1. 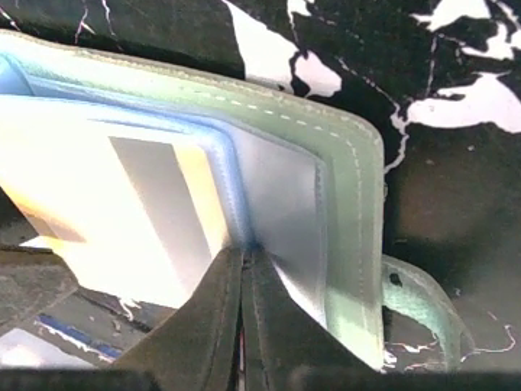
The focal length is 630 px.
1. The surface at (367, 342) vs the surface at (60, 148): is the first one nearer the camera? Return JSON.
{"value": false}
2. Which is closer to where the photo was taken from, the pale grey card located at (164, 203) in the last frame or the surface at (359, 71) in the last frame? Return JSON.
{"value": "surface at (359, 71) in the last frame"}
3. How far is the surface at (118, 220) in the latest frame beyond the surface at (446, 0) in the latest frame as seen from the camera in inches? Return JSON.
{"value_in": 2.9}
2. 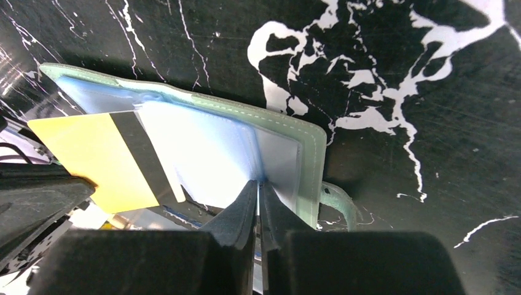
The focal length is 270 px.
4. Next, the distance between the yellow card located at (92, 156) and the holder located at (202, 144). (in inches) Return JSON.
{"value_in": 2.4}
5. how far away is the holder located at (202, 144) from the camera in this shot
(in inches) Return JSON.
{"value_in": 5.2}
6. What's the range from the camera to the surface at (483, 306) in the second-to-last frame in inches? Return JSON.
{"value_in": 5.1}
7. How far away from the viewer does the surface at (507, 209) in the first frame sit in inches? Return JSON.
{"value_in": 4.0}
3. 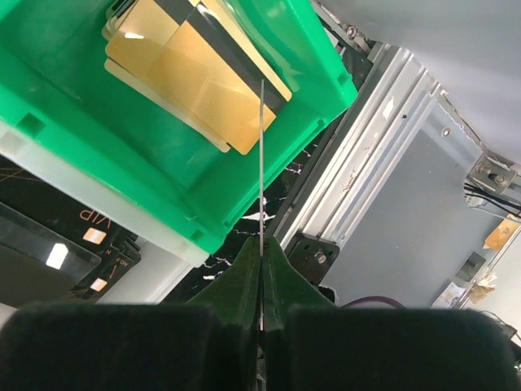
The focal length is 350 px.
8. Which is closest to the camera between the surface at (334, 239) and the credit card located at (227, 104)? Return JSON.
{"value": "credit card located at (227, 104)"}
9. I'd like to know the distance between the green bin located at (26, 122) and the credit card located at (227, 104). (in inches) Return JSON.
{"value_in": 4.6}
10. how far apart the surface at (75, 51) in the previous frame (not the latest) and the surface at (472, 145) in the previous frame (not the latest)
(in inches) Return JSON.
{"value_in": 6.8}
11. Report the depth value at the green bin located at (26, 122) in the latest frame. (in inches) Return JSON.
{"value_in": 4.9}
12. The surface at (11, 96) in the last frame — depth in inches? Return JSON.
{"value_in": 4.6}
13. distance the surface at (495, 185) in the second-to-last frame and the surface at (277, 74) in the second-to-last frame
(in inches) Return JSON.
{"value_in": 3.1}
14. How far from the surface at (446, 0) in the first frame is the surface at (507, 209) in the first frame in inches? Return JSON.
{"value_in": 1.6}
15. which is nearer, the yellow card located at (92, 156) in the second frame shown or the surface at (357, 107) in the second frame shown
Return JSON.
{"value": "surface at (357, 107) in the second frame shown"}
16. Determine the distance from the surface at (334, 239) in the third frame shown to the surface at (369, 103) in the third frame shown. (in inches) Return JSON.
{"value_in": 5.8}
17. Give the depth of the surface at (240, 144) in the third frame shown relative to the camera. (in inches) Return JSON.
{"value_in": 9.2}
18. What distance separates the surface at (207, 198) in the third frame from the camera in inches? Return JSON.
{"value_in": 9.6}
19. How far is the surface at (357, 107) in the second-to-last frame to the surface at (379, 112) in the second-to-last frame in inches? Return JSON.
{"value_in": 0.3}
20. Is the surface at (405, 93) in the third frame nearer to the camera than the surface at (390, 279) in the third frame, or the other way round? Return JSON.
{"value": "surface at (405, 93) in the third frame"}
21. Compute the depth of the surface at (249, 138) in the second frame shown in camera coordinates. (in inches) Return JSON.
{"value_in": 4.4}
